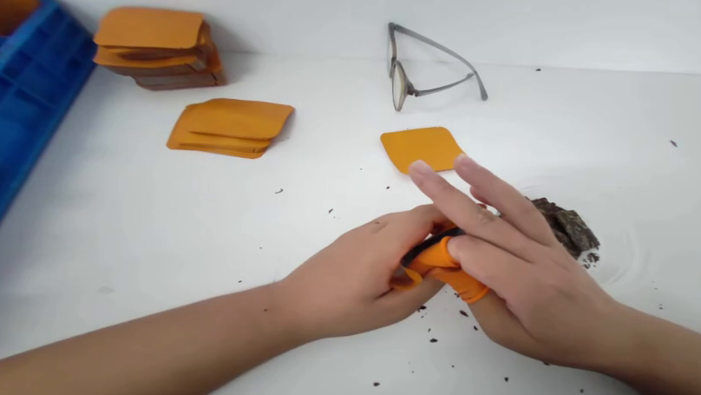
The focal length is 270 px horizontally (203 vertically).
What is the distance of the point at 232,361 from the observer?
0.148m

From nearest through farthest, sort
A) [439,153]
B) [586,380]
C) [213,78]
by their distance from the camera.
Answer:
1. [586,380]
2. [439,153]
3. [213,78]

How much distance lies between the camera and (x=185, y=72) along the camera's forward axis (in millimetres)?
319

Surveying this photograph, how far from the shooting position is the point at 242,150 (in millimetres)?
288

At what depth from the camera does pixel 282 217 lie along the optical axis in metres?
0.245

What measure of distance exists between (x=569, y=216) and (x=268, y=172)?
11.00 inches

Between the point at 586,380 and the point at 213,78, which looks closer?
the point at 586,380

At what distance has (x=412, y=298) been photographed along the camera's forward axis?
0.137m

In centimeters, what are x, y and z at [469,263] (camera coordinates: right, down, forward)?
(5.3, 3.9, 10.9)

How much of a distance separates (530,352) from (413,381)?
0.094m

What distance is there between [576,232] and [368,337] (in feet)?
0.678

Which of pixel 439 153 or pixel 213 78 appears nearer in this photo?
pixel 439 153

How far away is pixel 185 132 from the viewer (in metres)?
0.299

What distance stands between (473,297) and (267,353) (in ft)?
0.400

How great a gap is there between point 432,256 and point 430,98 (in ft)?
0.940

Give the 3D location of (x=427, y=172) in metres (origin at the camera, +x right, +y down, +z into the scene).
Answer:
(0.038, -0.016, 0.129)

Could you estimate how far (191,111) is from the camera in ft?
1.045

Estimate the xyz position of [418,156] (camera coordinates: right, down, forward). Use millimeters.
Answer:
(70, -55, 272)

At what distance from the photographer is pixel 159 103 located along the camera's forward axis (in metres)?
0.334

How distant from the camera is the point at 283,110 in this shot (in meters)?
0.310

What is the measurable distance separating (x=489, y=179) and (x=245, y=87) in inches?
12.05

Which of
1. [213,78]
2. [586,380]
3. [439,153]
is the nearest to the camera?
[586,380]
